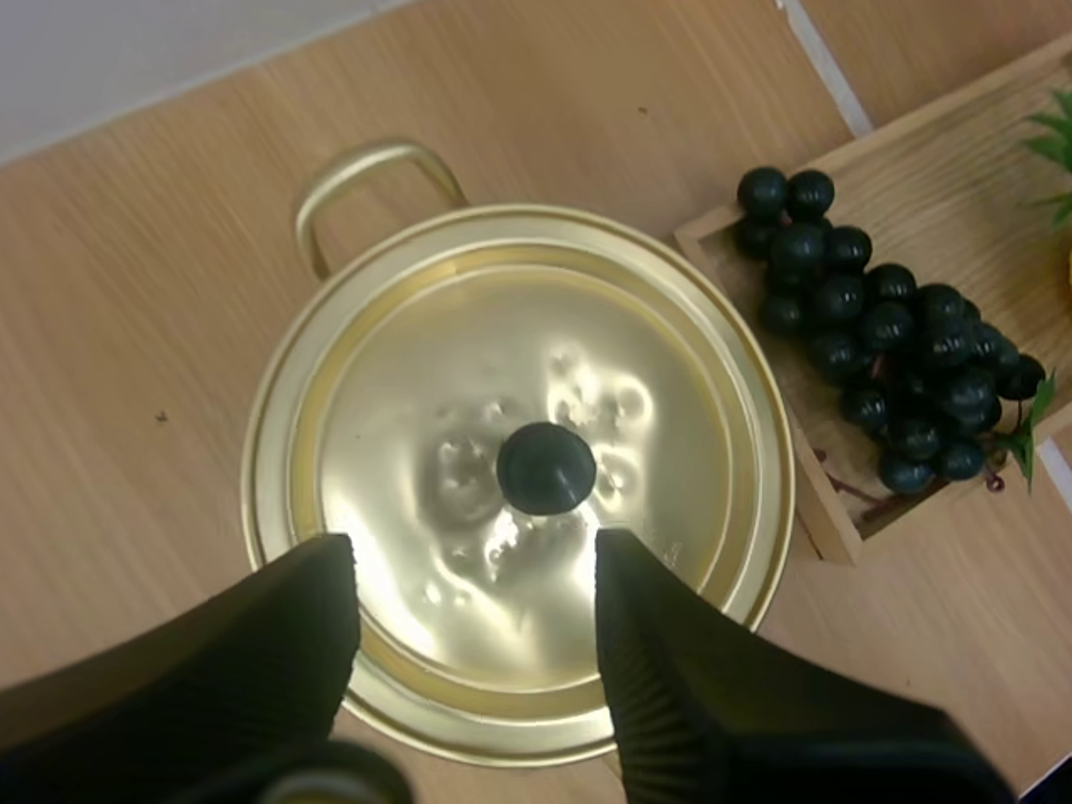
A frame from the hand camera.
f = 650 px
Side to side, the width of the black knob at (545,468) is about 2.7 centimeters.
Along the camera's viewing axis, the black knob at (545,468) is 17.5 centimeters out.
